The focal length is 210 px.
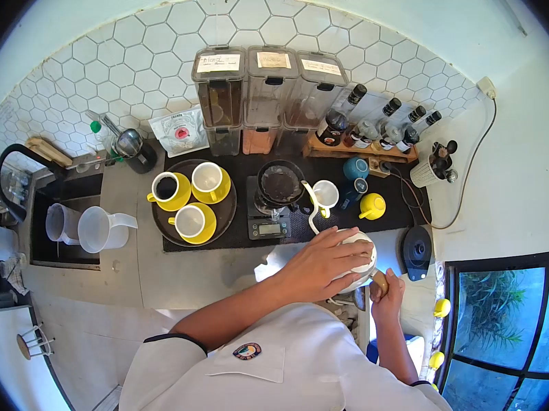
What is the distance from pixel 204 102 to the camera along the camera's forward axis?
1.308 feet

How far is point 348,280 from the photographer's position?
0.983 feet

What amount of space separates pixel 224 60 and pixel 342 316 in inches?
67.10

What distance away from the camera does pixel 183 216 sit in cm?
57.2

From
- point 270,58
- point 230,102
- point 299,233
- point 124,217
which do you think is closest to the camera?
point 270,58

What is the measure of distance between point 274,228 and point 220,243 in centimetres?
20.1

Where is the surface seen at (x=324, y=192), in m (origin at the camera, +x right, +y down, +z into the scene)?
(0.162, -0.045, 0.673)

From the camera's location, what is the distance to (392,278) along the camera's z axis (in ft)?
1.084

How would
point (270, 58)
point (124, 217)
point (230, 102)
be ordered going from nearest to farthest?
1. point (270, 58)
2. point (230, 102)
3. point (124, 217)

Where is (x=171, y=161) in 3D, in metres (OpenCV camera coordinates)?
(-0.347, -0.152, 0.643)

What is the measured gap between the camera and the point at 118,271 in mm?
518

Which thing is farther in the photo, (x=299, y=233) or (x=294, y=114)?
(x=299, y=233)

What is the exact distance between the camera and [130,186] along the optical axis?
1.973 ft

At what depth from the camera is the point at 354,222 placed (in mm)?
695

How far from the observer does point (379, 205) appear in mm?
669

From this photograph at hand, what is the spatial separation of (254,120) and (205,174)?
0.239 meters

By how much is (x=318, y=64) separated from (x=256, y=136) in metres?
0.320

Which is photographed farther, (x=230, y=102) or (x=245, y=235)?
(x=245, y=235)

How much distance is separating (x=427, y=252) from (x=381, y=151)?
1.581 feet

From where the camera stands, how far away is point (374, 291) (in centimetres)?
36.2

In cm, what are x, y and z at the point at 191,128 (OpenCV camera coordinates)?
(-23.9, -22.4, 55.1)

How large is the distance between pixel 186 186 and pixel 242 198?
18.1 cm

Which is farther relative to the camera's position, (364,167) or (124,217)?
(364,167)
